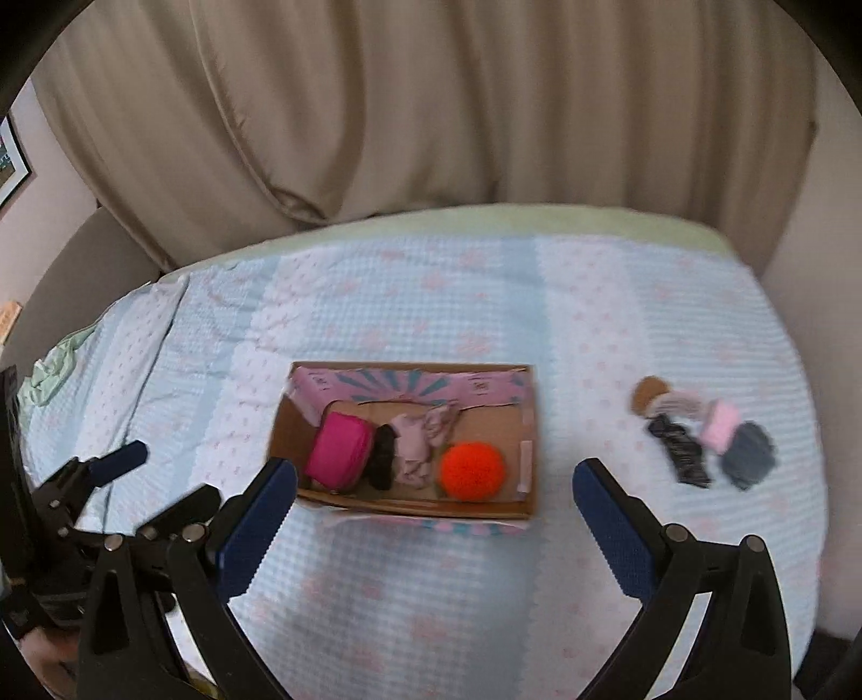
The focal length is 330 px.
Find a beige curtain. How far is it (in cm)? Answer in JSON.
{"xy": [431, 97], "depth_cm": 48.9}
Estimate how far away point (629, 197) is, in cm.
60.2
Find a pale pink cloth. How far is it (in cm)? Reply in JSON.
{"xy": [421, 438], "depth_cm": 39.4}
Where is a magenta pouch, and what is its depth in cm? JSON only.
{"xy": [338, 450], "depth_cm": 39.1}
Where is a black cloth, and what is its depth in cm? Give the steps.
Position in the image: (382, 458)
Edge pixels: (374, 488), (393, 427)
Size in the image = sqrt((393 - 374)^2 + (488 - 427)^2) = 64 px
Actual size: about 8.2 cm
Distance = focal length * actual size / size in the image = 330 * 8.2 / 64 = 42.3 cm
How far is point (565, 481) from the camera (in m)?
0.358
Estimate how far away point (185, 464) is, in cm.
46.7
